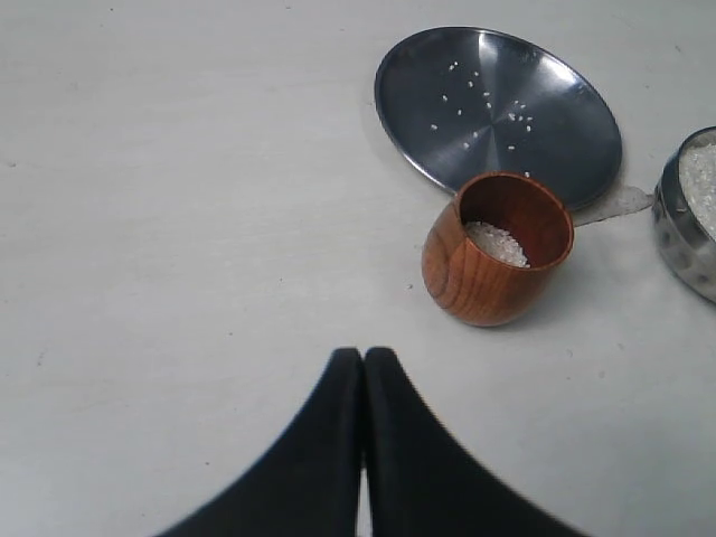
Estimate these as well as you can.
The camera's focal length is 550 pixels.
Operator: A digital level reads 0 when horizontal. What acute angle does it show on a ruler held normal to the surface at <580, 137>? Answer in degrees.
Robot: 70
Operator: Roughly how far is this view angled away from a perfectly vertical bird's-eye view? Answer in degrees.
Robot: 32
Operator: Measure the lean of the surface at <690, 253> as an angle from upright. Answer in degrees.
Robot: 9
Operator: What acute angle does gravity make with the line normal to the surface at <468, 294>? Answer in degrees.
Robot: 87
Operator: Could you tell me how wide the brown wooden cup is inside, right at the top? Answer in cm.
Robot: 6
